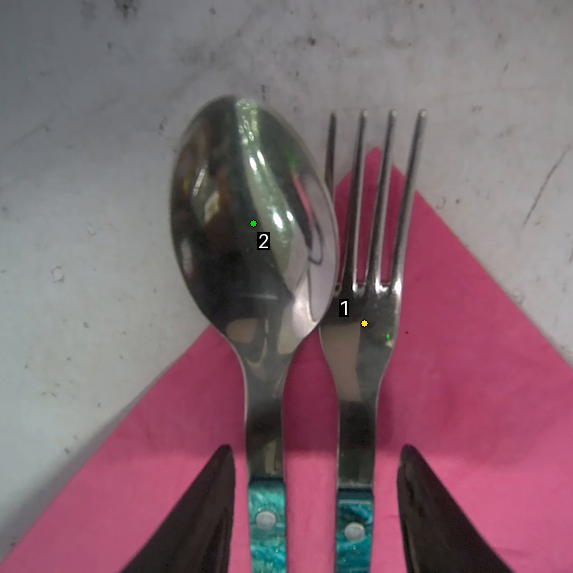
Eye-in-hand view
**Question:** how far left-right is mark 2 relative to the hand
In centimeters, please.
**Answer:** Approximately 1.3 centimeters left.

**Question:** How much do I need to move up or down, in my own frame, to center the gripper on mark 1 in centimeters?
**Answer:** Should be 3.5 centimeters up.

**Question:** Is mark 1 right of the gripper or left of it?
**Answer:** For mark 1, it's right.

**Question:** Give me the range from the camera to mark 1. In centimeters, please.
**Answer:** Its depth is about 9.4 centimeters.

